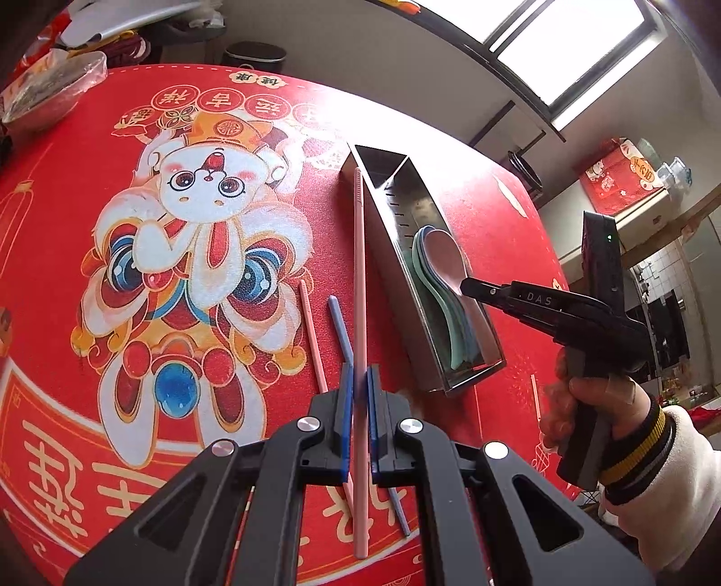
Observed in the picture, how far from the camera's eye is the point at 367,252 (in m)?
0.275

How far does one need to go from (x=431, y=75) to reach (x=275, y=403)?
1348mm

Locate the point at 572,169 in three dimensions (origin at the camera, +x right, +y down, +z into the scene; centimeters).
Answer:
(153.0, -93.3, 138.1)

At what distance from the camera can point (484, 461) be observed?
2.45 inches

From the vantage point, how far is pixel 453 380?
0.807 feet

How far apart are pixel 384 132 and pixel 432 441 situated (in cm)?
45.9

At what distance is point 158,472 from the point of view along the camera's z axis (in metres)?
0.124

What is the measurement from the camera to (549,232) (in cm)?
153.9

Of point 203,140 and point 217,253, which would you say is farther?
point 203,140

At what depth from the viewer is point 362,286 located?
0.472 ft

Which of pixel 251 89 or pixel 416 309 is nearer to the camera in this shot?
pixel 416 309

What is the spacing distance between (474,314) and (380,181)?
200mm

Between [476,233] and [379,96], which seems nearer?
[476,233]

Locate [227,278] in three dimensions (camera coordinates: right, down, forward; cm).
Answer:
(-10.3, -1.7, 20.2)

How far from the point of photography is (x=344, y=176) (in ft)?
1.008

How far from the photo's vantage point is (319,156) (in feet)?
1.002

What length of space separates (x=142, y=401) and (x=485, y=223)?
501mm
